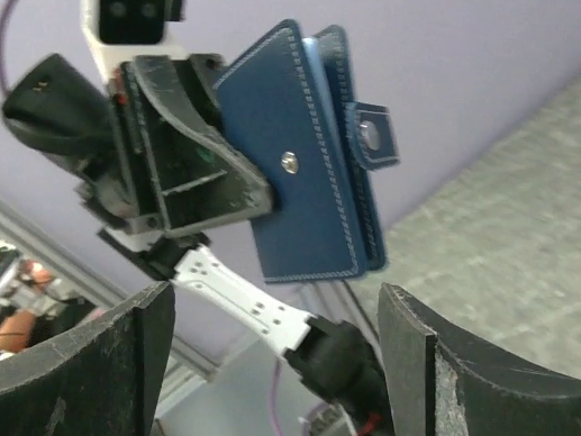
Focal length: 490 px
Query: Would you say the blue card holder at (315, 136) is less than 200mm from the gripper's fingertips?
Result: yes
